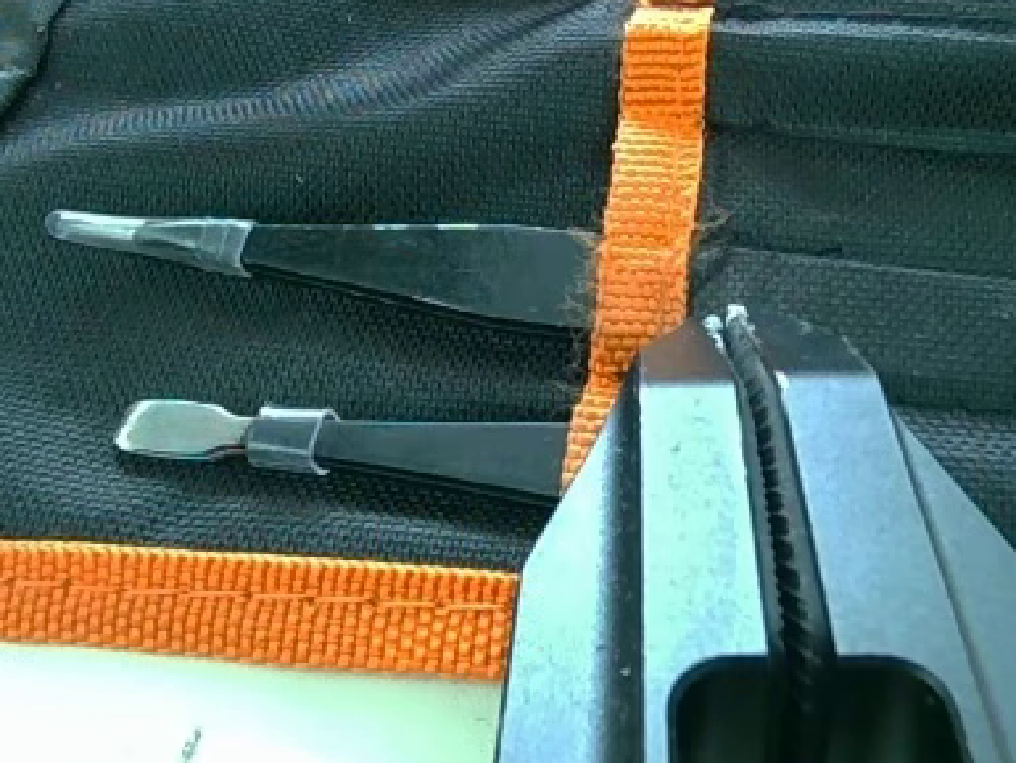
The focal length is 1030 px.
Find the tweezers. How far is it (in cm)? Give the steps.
Pixel: (502, 275)
Opposite edges: (65, 241), (589, 281)
Apparent size = √((589 - 65)² + (281 - 241)²) = 526 px
Physical size ≈ 6.1 cm
Distance from the camera = focal length × physical size / apparent size = 1030 × 6.1 / 526 = 11.9 cm
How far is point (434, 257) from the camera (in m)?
0.113
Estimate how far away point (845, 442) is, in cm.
6.9
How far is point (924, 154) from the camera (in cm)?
10.9
